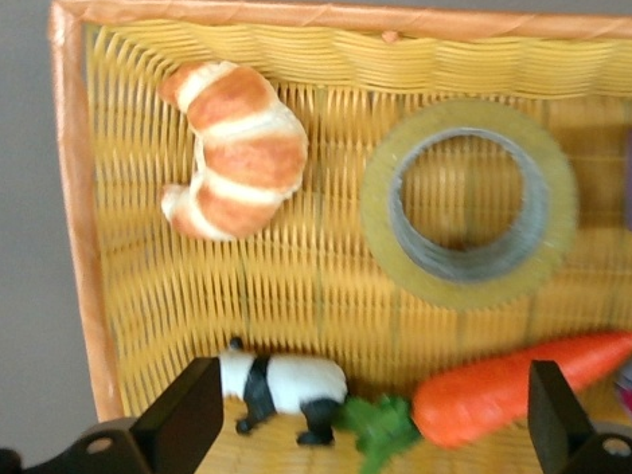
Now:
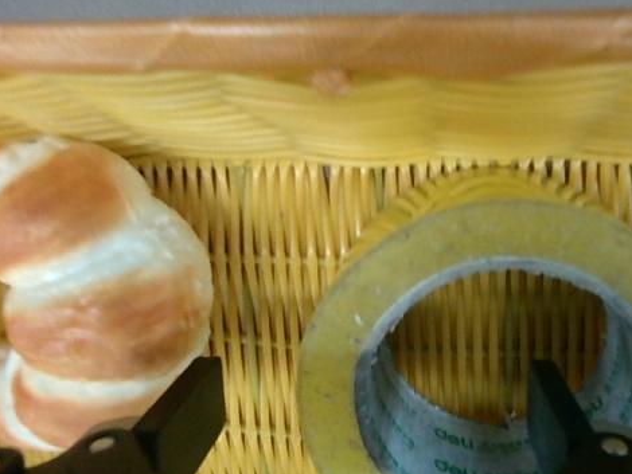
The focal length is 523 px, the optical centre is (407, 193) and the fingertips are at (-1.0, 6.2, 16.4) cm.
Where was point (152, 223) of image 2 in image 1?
[281, 111]
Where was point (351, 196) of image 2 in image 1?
[384, 110]
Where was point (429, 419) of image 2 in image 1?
[422, 241]
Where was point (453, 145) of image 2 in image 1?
[445, 82]
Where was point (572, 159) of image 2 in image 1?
[509, 95]
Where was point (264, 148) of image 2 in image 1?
[337, 78]
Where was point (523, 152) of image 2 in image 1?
[483, 89]
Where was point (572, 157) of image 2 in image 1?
[509, 95]
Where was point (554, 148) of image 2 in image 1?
[499, 87]
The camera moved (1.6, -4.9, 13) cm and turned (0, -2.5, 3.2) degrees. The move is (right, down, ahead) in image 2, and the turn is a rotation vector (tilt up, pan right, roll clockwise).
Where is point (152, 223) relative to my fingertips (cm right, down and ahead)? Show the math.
In image 1: (281, 111)
Lens distortion: small
Corrected for the turn = (281, 111) rotated by (0, 2.5, -3.2) degrees = (301, 118)
Parallax in x = 301 - 152 = 149 px
Pixels from centre = 301 - 407 = -106 px
Depth = (focal length * move right - pixels from centre * move ahead) / parallax = (523 * 1.6 - (-106) * 13) / 149 = (836.8 - (-1378)) / 149 = 2214.8 / 149 = 14.9 cm
Right of the camera = (x - centre x) * depth / focal length = (152 - 407) * 14.9 / 523 = -7.3 cm
Down from the camera = (y - centre y) * depth / focal length = (223 - 193) * 14.9 / 523 = 0.9 cm
Offset = (right, down, depth) - fingertips = (-7.3, 0.9, 14.9) - (-1.0, 6.2, 16.4) = (-6.3, -5.3, -1.5) cm
Between the fingers? no
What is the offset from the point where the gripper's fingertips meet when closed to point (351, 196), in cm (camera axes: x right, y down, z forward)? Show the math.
In image 1: (384, 110)
Lens distortion: small
Corrected for the turn = (384, 110) rotated by (0, 2.5, -3.2) degrees = (402, 111)
Parallax in y = 111 - 196 = -85 px
Pixels from centre = 111 - 193 = -82 px
Depth = (focal length * move down - pixels from centre * move ahead) / parallax = (523 * (-4.9) - (-82) * 13) / (-85) = (-2562.7 - (-1066)) / (-85) = -1496.7 / (-85) = 17.6 cm
Right of the camera = (x - centre x) * depth / focal length = (351 - 407) * 17.6 / 523 = -1.9 cm
Down from the camera = (y - centre y) * depth / focal length = (196 - 193) * 17.6 / 523 = 0.1 cm
Offset = (right, down, depth) - fingertips = (-1.9, 0.1, 17.6) - (-1.0, 6.2, 16.4) = (-0.9, -6.1, 1.2) cm
Between the fingers? no
